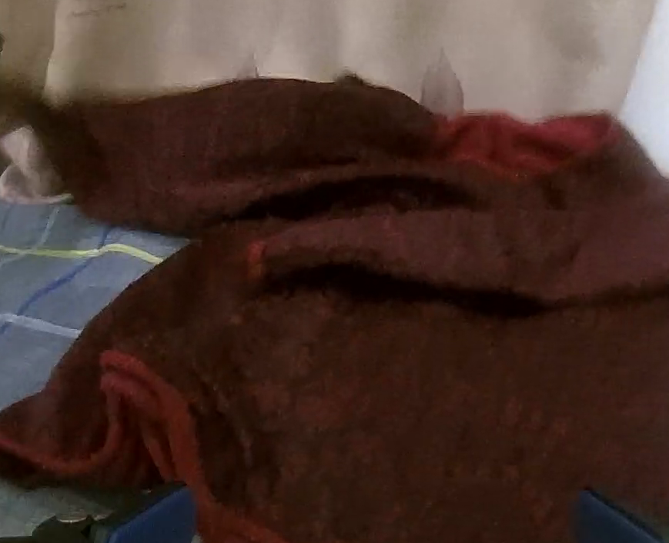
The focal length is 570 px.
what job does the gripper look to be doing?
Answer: It looks like it's handling or folding a dark red piece of fabric, though it doesn't seem to have hold of it yet.
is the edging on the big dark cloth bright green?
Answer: No, the edging on the dark cloth is red.
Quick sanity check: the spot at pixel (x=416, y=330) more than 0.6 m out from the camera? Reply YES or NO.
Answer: NO
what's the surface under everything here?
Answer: grey-blue fabric with coloured lines, probably a bedsheet
